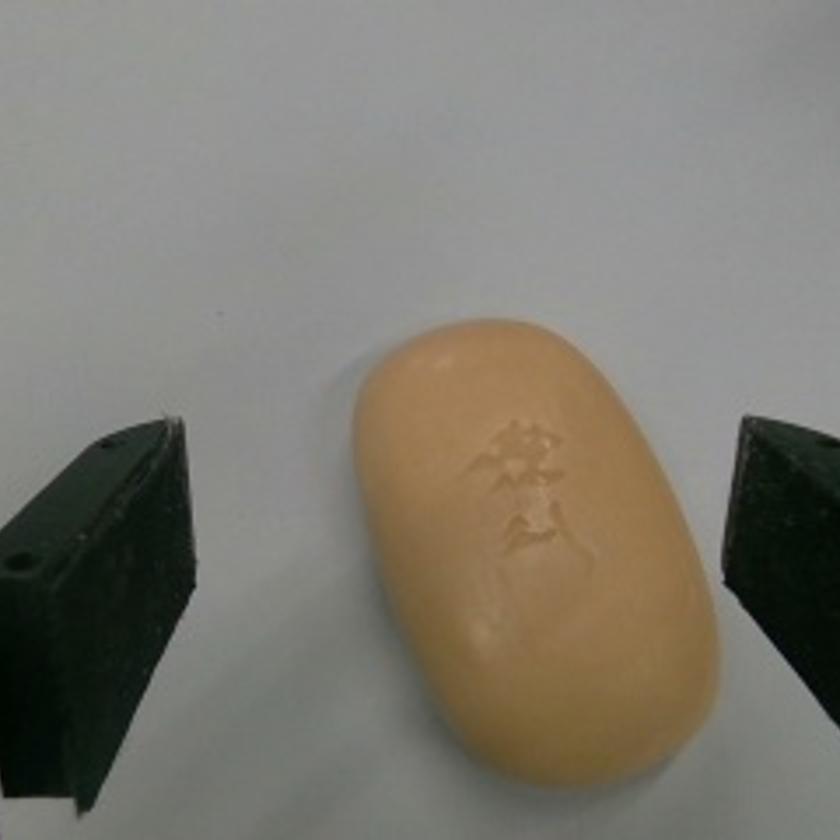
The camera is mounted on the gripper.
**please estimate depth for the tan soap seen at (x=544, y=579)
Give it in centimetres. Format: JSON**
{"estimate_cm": 13.3}

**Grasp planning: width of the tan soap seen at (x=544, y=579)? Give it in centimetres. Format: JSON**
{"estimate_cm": 5.6}

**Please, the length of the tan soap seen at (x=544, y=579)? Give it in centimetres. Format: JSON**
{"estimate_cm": 9.1}

